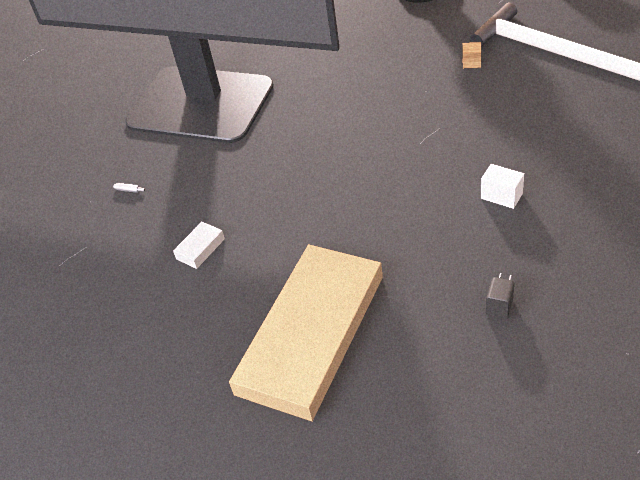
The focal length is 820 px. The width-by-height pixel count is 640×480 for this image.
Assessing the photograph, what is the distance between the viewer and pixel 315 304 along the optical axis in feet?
3.401

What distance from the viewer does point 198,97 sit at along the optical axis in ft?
4.573

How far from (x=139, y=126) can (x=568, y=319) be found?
0.755m

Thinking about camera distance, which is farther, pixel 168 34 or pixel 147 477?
pixel 168 34

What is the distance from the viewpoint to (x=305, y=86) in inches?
54.93

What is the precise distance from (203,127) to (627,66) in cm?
67.9

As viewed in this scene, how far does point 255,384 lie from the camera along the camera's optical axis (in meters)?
0.968

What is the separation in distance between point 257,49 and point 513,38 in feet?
1.479

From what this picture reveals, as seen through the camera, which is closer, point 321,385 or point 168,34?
point 321,385

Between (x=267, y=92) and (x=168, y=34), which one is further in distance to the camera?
(x=267, y=92)

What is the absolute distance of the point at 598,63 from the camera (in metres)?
1.317

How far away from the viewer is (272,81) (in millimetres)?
1402

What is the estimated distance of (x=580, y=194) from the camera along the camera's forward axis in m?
1.150

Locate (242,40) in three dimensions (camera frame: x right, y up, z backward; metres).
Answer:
(-0.119, 0.305, -1.258)

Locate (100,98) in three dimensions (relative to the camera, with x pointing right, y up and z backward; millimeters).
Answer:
(-386, 249, -1446)

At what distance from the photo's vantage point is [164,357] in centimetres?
105.0

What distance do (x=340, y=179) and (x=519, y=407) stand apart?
451 millimetres
